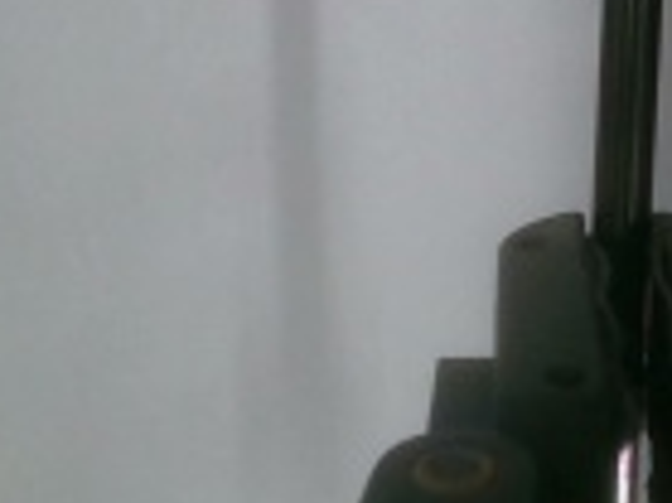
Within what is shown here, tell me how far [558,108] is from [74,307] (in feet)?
0.27

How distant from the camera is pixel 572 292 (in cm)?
9.3

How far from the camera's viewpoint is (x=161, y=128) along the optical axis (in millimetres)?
169

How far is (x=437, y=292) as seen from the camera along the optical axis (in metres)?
0.17

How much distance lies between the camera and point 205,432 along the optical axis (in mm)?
170

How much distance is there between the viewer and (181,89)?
16.9 cm

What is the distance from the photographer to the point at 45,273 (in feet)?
0.56

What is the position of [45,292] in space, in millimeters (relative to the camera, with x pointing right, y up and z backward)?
(-43, -6, -171)

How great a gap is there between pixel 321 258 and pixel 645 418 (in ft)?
0.27

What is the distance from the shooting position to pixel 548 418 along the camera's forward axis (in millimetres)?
77

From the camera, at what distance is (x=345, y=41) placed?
6.54 inches

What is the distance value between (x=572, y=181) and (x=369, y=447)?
0.05 m

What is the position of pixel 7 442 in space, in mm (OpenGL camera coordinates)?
(-49, -29, -172)

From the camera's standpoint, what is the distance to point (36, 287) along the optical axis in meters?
0.17

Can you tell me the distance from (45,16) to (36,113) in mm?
15

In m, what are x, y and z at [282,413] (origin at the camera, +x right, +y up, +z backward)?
(-0.008, -0.025, -0.168)
